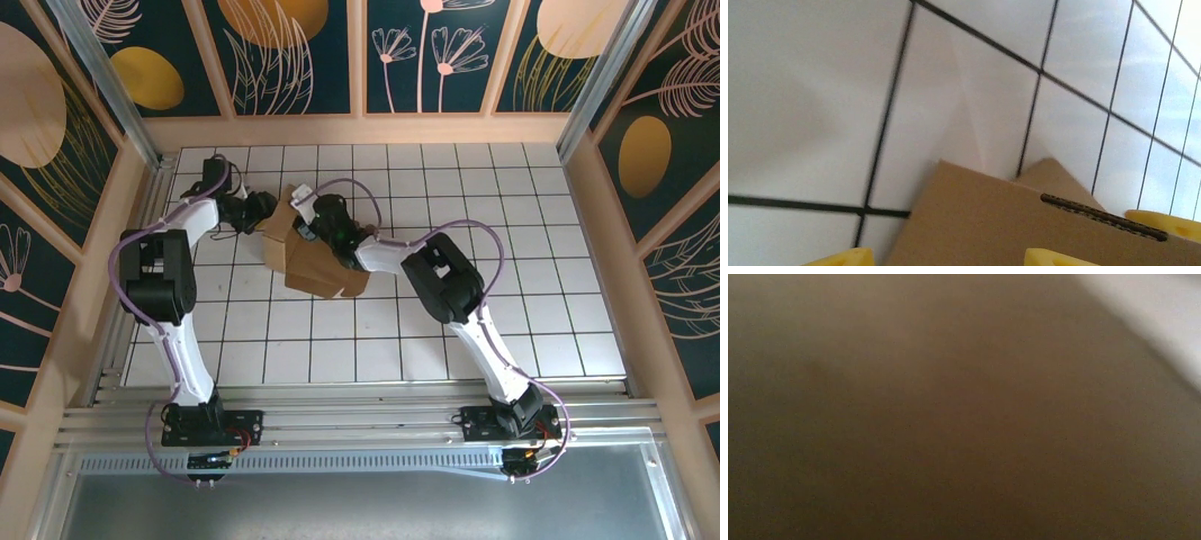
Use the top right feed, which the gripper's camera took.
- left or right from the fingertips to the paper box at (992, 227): right
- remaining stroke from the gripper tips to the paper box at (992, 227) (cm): 3.7
